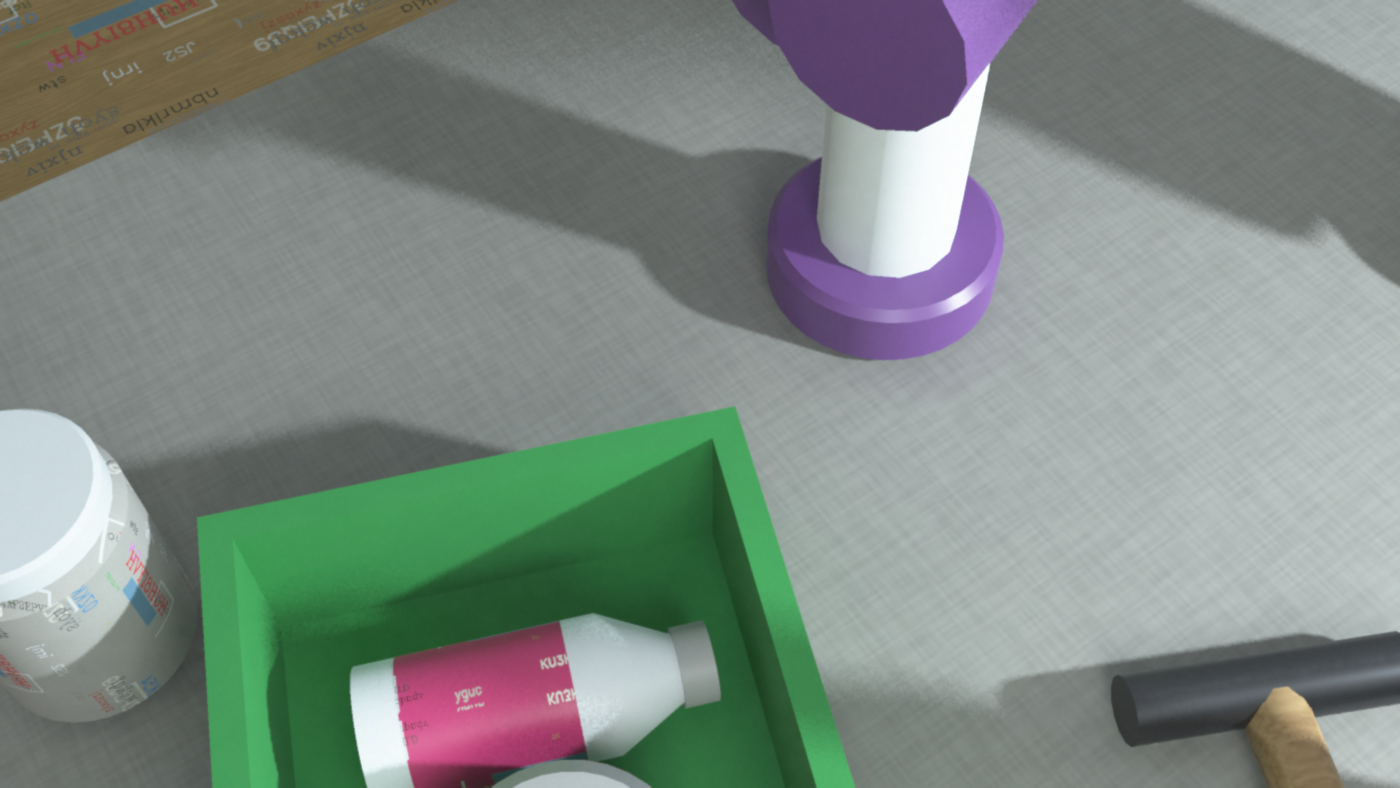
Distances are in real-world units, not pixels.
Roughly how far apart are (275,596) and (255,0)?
4.546 ft

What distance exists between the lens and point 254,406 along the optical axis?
0.650 meters

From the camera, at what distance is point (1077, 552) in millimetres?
606

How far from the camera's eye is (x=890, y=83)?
0.535m

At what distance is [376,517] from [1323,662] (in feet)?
1.160

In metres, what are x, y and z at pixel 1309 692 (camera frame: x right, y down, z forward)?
(0.224, 0.110, 0.544)

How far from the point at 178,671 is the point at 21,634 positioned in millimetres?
87

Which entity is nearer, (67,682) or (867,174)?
(67,682)

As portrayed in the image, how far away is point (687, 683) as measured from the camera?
20.94 inches

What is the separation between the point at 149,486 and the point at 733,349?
25.9 centimetres

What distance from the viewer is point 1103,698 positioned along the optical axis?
0.569m

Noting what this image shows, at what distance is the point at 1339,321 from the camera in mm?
673

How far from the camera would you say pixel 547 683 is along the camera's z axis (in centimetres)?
51.6

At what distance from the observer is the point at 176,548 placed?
24.02 inches

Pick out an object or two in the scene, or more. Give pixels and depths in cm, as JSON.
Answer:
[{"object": "bottle", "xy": [524, 700], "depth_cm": 51.3}]

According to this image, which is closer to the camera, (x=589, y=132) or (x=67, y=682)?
(x=67, y=682)

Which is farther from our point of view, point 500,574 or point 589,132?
point 589,132

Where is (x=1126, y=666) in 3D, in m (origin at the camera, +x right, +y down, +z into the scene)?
(0.166, 0.106, 0.577)
